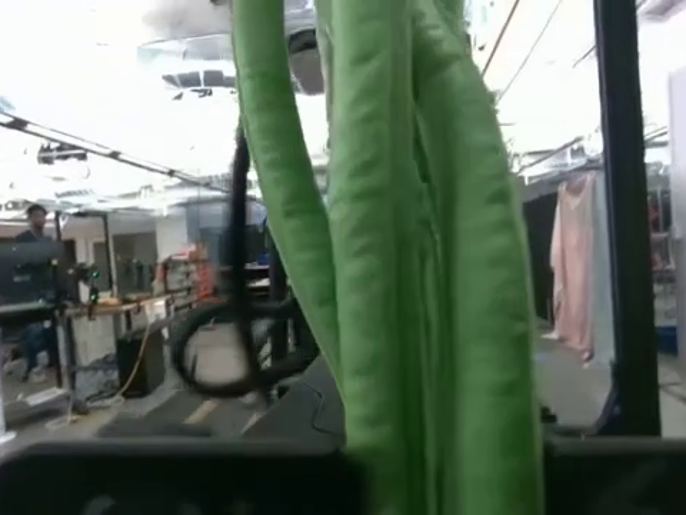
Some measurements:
Operator: Of the point at column 110, row 371 and the point at column 582, row 388, which one is farther from the camera?
1) the point at column 110, row 371
2) the point at column 582, row 388
Robot: 1
Operator: What depth would a depth sensor at the camera report for the point at column 87, row 348?
1) 7.8 meters
2) 4.2 meters
3) 2.3 meters
4) 14.2 meters
Robot: 2
Operator: Is the point at column 56, row 368 out past 7 meters from the camera?
1) No
2) Yes
Robot: 1
Operator: Where along the depth axis is the point at column 16, row 399, counting from the camera?
1) 1.9 meters
2) 0.5 meters
3) 3.6 meters
4) 1.0 meters
Robot: 3
Operator: nearer the camera? the point at column 212, row 37 or the point at column 553, row 412
1) the point at column 212, row 37
2) the point at column 553, row 412
Robot: 2
Operator: Could you work out the distance between the point at column 582, row 388 and the point at column 212, row 37?
1) 3.5 meters
2) 1.1 meters
3) 1.9 meters
Robot: 1
Operator: Please determine how far apart the point at column 16, row 399 and the point at column 110, row 371 are.
1) 0.4 meters
2) 0.8 meters
3) 1.7 meters
4) 0.2 meters
Robot: 2
